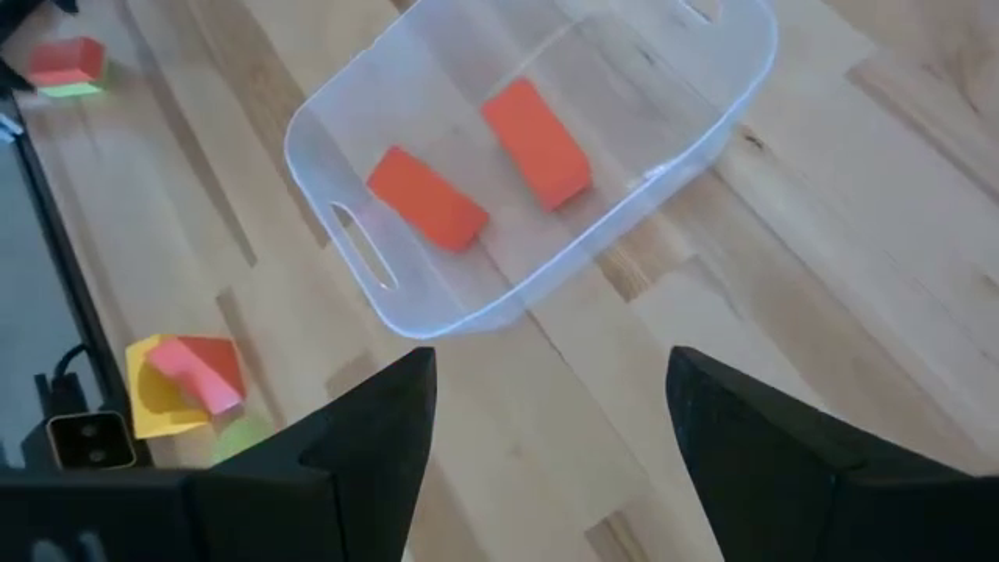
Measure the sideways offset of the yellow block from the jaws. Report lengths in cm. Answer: 22.4 left
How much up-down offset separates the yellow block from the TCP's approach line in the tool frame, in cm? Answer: 13.0 down
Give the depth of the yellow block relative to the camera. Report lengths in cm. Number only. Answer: 31.2
